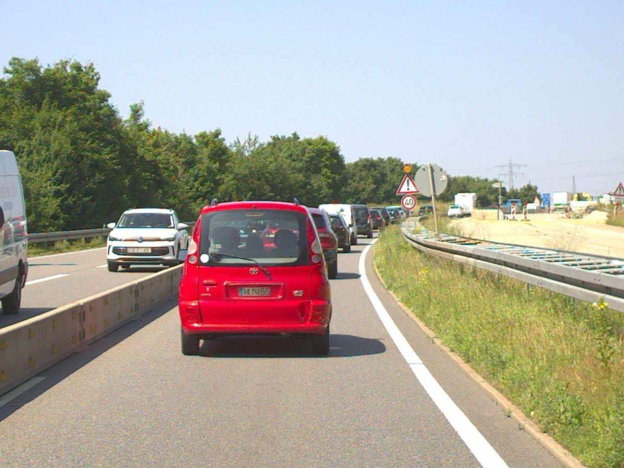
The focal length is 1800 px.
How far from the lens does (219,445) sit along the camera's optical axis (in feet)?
39.0

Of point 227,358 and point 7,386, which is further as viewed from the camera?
point 227,358

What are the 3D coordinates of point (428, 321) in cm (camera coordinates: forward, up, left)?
(2516, -121, -163)

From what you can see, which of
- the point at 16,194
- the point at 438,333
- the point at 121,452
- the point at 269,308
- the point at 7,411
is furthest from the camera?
the point at 16,194

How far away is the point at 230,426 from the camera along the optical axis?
42.3 feet

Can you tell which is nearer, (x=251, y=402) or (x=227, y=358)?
(x=251, y=402)

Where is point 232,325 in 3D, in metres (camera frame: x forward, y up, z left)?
(18.68, -0.95, 0.83)

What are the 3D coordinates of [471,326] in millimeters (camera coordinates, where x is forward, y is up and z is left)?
(20799, -1066, -1836)

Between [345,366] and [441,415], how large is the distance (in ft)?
15.0

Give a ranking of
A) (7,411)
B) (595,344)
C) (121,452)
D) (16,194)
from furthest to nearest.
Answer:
(16,194)
(595,344)
(7,411)
(121,452)

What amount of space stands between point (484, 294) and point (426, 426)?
13.2 m

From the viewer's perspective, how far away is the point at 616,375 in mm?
13249

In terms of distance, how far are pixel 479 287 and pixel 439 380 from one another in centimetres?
1041

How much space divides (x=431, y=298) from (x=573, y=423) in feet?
51.6

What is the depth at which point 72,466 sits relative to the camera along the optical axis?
10.9 meters

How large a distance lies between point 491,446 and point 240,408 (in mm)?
2807

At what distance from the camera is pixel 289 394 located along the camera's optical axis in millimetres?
15265

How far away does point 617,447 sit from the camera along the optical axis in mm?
10107

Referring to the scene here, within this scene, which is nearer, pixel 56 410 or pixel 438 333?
pixel 56 410

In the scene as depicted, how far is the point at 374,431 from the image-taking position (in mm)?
12723

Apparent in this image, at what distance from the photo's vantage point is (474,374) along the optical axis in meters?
17.2

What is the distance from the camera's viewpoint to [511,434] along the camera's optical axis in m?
12.5

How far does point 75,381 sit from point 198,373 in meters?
1.33
